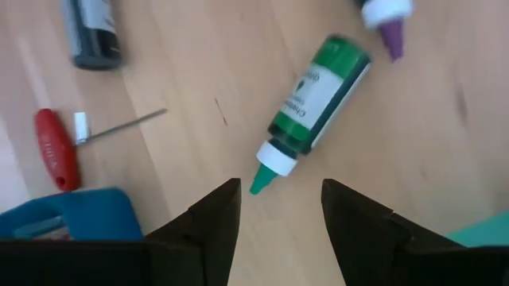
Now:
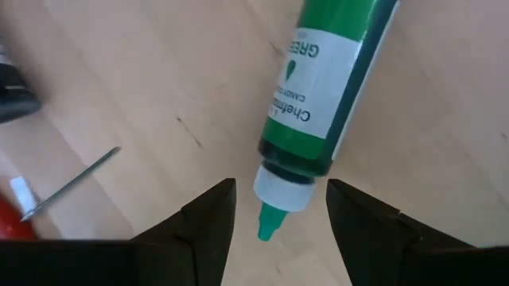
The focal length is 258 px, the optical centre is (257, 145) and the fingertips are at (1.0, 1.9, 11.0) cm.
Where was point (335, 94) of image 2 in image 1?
[322, 105]
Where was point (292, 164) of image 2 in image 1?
[286, 141]
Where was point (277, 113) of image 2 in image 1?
[286, 108]
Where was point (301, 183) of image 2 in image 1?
[289, 156]
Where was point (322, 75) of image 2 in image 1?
[317, 92]
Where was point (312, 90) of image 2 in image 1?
[310, 99]
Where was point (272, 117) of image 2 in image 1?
[282, 110]
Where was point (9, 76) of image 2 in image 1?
[111, 41]
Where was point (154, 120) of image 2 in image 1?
[198, 97]
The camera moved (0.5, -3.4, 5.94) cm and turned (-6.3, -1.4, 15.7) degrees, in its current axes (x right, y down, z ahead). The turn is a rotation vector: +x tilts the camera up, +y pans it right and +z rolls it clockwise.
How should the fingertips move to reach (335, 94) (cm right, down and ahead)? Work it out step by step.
Same point in image 1: (322, 105)
Lens distortion: small
Corrected for the turn = (322, 105) rotated by (6.3, 1.4, -15.7) degrees = (313, 58)
Shift in y = 58 - 94 = -36 px
Pixels from centre = 58 - 145 = -87 px
Depth = (focal length × move down - pixels from centre × move ahead) / shift = (258 × (-3.4) - (-87) × 5.94) / (-36) = (-877.2 - (-516.78)) / (-36) = -360.42 / (-36) = 10.0 cm
Right of the camera = (x - centre x) × depth / focal length = (335 - 257) × 10.0 / 258 = 3.0 cm
Down from the camera = (y - centre y) × depth / focal length = (94 - 145) × 10.0 / 258 = -2.0 cm
Offset = (right, down, depth) - fingertips = (3.0, -2.0, 10.0) - (1.0, 1.9, 11.0) = (2.0, -3.9, -1.0) cm
Would the fingertips close on that exact spot? no
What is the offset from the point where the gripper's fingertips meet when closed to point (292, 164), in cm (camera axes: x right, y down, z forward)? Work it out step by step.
Same point in image 1: (286, 141)
Lens distortion: small
Corrected for the turn = (286, 141) rotated by (6.3, 1.4, -15.7) degrees = (287, 104)
Shift in y = 104 - 164 = -60 px
Pixels from centre = 104 - 145 = -41 px
Depth = (focal length × move down - pixels from centre × move ahead) / shift = (258 × (-3.4) - (-41) × 5.94) / (-60) = (-877.2 - (-243.54)) / (-60) = -633.66 / (-60) = 10.6 cm
Right of the camera = (x - centre x) × depth / focal length = (292 - 257) × 10.6 / 258 = 1.4 cm
Down from the camera = (y - centre y) × depth / focal length = (164 - 145) × 10.6 / 258 = 0.8 cm
Offset = (right, down, depth) - fingertips = (1.4, 0.8, 10.6) - (1.0, 1.9, 11.0) = (0.4, -1.1, -0.4) cm
Would the fingertips close on that exact spot? maybe
